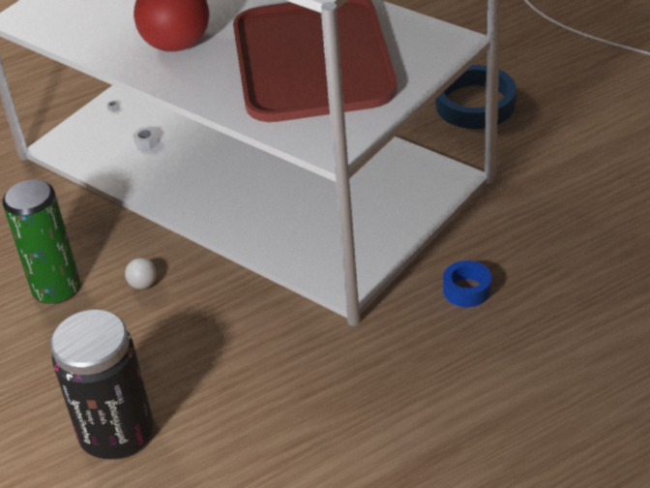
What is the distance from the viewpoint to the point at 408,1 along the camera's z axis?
5.569 ft

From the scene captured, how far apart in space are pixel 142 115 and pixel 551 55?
1.696 feet

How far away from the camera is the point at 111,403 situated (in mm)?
1110

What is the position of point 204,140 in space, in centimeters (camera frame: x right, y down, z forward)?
(-14.4, -12.3, 149.4)

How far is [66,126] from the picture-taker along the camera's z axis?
5.035ft

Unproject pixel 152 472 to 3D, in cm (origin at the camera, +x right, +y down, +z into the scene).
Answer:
(-15.9, 21.1, 115.2)

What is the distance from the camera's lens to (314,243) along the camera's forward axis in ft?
4.427

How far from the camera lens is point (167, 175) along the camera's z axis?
1451 millimetres

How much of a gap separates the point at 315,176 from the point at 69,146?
309 mm

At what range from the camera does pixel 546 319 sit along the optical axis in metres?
1.258

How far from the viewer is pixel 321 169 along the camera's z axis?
115.6 cm

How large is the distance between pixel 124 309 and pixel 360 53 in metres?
0.361

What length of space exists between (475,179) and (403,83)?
0.680 ft

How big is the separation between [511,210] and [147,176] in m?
0.418

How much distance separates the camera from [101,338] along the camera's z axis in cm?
109.5

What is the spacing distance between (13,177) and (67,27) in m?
0.218

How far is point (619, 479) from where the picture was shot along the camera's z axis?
111.2 centimetres

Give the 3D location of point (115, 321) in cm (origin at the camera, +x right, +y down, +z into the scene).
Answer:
(-18.6, 6.9, 110.9)
